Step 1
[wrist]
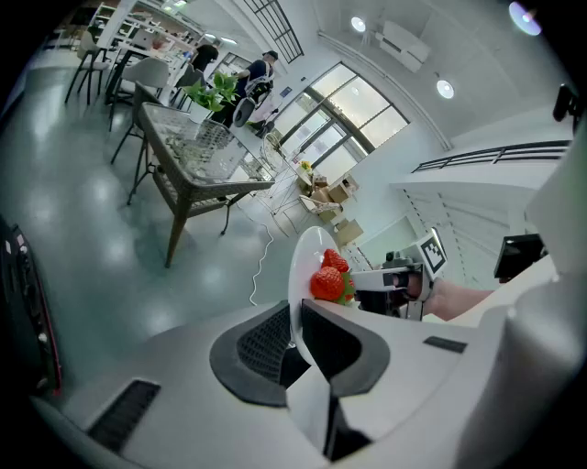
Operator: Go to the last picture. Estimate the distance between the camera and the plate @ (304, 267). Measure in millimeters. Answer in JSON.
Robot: {"result_mm": 124}
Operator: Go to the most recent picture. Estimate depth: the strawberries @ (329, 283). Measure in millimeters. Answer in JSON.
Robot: {"result_mm": 126}
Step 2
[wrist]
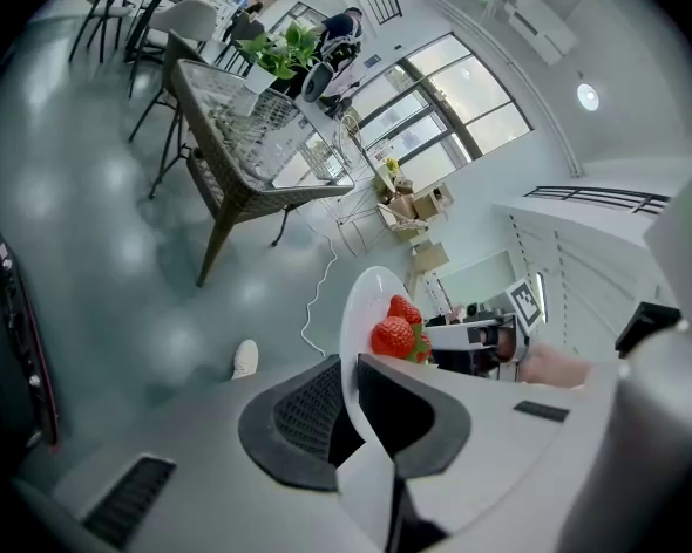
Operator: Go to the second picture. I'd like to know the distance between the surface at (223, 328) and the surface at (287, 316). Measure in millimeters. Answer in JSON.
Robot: {"result_mm": 361}
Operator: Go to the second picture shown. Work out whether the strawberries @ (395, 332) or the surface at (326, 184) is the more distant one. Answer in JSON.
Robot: {"result": "surface at (326, 184)"}
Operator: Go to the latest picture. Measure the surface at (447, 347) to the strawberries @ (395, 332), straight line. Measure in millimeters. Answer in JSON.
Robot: {"result_mm": 111}
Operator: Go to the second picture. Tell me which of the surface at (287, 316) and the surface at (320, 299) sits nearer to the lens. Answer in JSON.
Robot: {"result": "surface at (287, 316)"}
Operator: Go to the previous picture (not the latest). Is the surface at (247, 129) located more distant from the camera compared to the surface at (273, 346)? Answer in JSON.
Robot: {"result": true}
